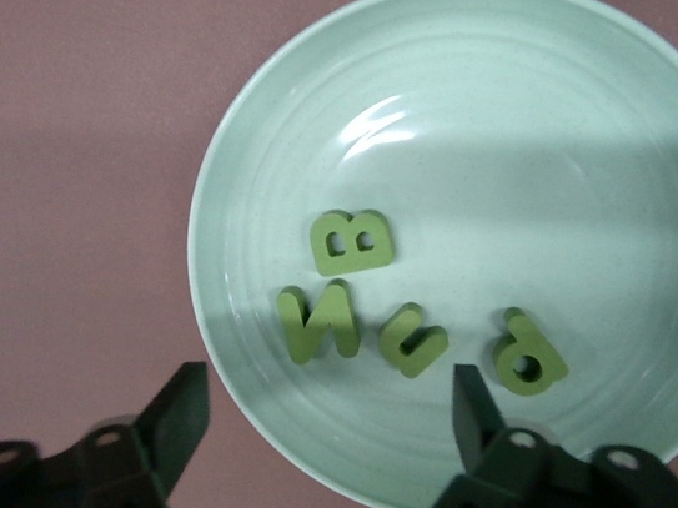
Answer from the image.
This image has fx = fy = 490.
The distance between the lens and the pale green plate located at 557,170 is 18.2 centimeters.
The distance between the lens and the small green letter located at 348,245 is 19.2 centimeters.
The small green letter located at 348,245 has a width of 3.1 centimeters.
